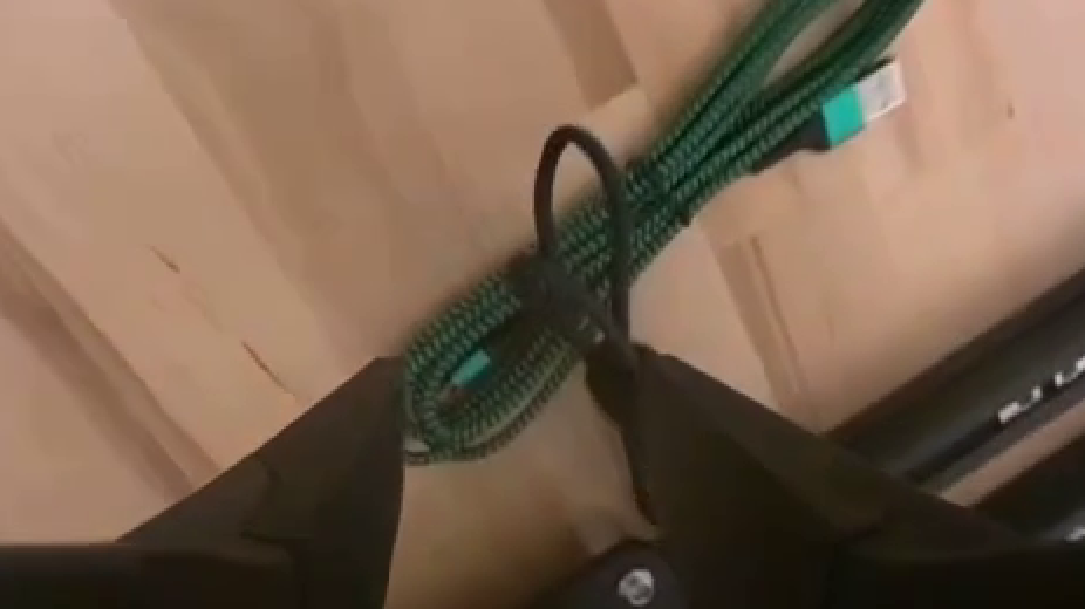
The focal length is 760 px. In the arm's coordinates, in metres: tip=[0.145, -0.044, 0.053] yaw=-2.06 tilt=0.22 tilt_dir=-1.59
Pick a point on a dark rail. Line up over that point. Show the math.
Dark rail: pixel (1051, 361)
Where the gripper would land: (443, 256)
Gap right in the image ≈ 0.171 m
Gap up in the image ≈ -0.036 m
Image right, in the arm's axes = (cos(yaw), sin(yaw)) = (cos(-2.06), sin(-2.06)) = (-0.470, -0.883)
Image up, in the arm's axes = (-sin(yaw), cos(yaw)) = (0.883, -0.470)
Move = gap right × image right + gap up × image up = 0.171 × (-0.470, -0.883) + (-0.036) × (0.883, -0.470) = (-0.112, -0.134) m
New position = tip + move = (0.145, -0.044) + (-0.112, -0.134) = (0.033, -0.178) m
Length of the move = √((-0.112)² + (-0.134)²) = 0.175 m
Lined up before moving (within 0.02 m)? 0.175 ≥ 0.02, so no
